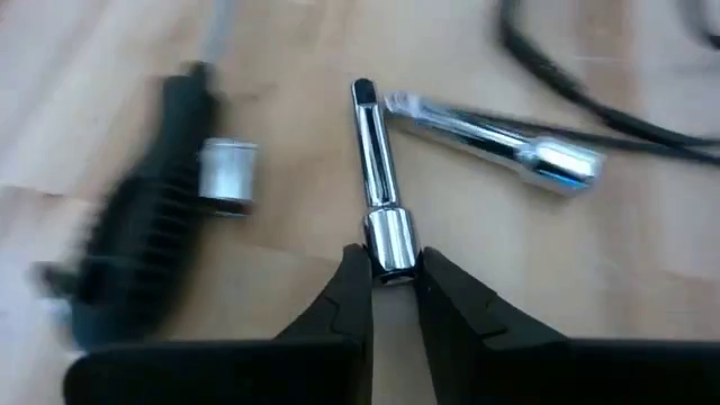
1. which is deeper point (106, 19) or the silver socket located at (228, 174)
point (106, 19)
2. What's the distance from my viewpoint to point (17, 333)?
about 0.10 m
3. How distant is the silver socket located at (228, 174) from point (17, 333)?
about 0.07 m
